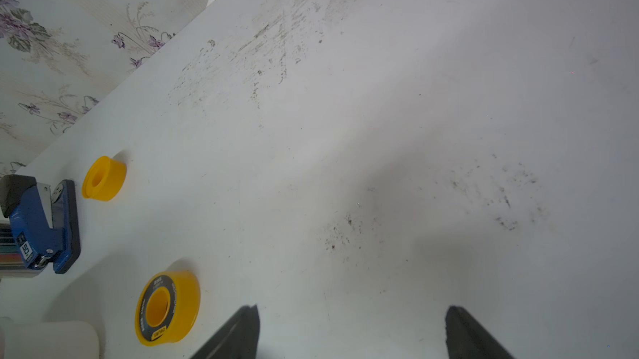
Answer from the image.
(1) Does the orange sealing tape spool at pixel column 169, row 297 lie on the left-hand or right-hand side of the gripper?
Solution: It's left for the orange sealing tape spool at pixel column 169, row 297.
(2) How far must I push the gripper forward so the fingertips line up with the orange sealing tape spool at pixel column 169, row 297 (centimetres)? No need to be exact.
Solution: 8 centimetres from the fingertips.
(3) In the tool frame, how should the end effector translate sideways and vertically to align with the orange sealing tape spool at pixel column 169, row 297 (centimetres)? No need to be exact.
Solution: The alignment correction needed for the orange sealing tape spool at pixel column 169, row 297 in the gripper's own frame is 15 centimetres left and 9 centimetres down.
